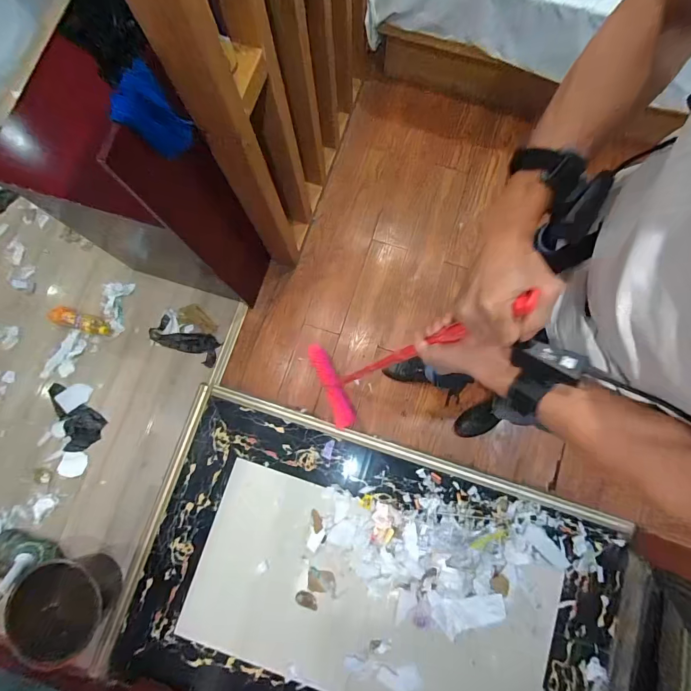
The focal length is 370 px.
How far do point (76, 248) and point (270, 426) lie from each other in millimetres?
1035

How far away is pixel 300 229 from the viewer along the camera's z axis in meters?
1.373

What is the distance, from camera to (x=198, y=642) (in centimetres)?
122.0

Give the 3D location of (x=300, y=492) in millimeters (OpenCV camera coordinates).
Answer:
(-157, 517, 1294)

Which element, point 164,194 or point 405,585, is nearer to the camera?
point 164,194

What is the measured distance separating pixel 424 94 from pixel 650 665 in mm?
2140

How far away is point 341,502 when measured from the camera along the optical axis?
129.3cm

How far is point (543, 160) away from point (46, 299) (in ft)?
5.780

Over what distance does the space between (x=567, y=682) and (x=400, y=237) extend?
62.92 inches

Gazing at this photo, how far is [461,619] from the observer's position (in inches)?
46.95

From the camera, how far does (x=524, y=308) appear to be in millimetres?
339

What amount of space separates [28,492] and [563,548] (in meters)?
1.871

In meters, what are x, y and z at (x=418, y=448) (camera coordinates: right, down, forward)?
(0.263, 0.371, 1.328)

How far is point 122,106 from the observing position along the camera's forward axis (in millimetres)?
577

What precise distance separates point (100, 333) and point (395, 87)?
148.1 centimetres

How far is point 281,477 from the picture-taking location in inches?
51.46

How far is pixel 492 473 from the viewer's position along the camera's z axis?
4.264 feet

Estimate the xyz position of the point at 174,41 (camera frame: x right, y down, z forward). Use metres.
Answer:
(-0.286, -0.509, 0.616)

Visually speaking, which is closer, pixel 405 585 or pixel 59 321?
pixel 405 585

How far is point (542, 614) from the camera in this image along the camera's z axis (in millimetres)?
1200
